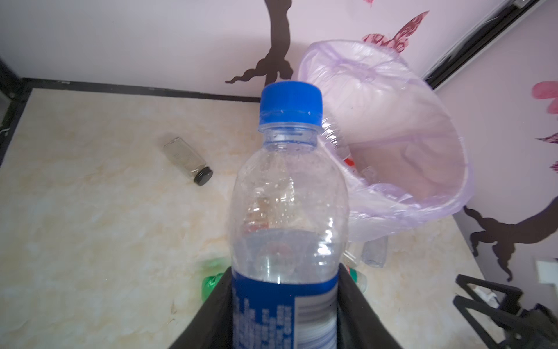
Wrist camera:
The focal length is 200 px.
<question>Between the surface at 438,270 and the surface at 57,272, which is further from where the shot was taken?</question>
<answer>the surface at 438,270</answer>
<question>Compute the depth of the surface at 283,205 in camera coordinates. (Unit: inches)</question>
<answer>3.0 inches</answer>
<question>What's the camera depth reading for the surface at 405,307? (Unit: inches)</question>
<answer>18.3 inches</answer>
<question>Is the gap between the camera and the surface at 459,70 smaller than 20 inches?</question>
<answer>no</answer>
<question>How far into the scene is the surface at 119,113, counting from the camera? (Unit: inches)</question>
<answer>17.6 inches</answer>
<question>how far away is the surface at 195,57 from the camera in this shot
(Unit: inches)</question>
<answer>19.1 inches</answer>
<question>From the surface at 57,272, how far is the surface at 405,307? (Unit: inches)</question>
<answer>27.2 inches</answer>
<question>Length of the straight line joining the surface at 119,113 and the surface at 459,70? (Unit: inches)</question>
<answer>41.6 inches</answer>
